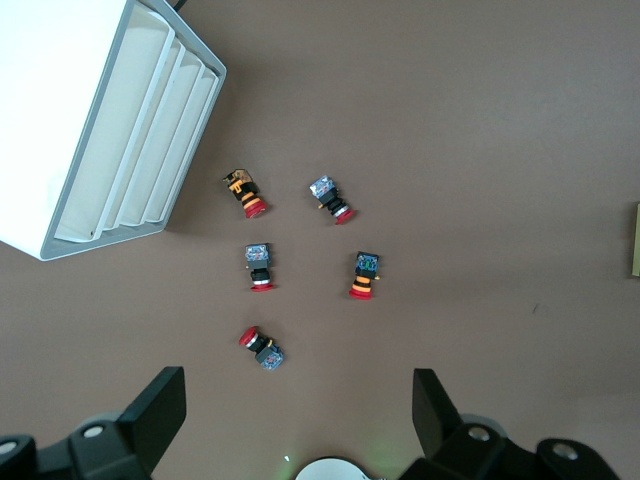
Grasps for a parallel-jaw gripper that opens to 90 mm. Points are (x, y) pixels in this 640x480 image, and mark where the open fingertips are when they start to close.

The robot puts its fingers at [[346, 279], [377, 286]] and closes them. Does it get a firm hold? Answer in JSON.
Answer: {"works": true}

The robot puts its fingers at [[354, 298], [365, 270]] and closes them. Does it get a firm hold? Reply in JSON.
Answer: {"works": false, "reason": "finger_hits_object"}

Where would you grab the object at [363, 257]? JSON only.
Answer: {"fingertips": [[348, 270], [383, 278]]}

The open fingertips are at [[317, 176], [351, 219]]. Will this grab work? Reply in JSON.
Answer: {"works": true}

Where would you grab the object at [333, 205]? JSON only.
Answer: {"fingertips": [[318, 209], [345, 190]]}

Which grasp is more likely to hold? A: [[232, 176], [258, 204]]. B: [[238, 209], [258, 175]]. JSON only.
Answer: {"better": "B", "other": "too_narrow"}

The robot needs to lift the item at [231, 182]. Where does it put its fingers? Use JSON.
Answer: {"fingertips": [[234, 201], [260, 184]]}

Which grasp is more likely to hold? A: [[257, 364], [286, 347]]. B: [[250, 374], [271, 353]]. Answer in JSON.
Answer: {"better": "A", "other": "finger_hits_object"}

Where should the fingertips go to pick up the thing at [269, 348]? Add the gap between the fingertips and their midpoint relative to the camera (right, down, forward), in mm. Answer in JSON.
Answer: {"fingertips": [[252, 356], [275, 335]], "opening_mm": 57, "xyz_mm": [-104, 179, 679]}

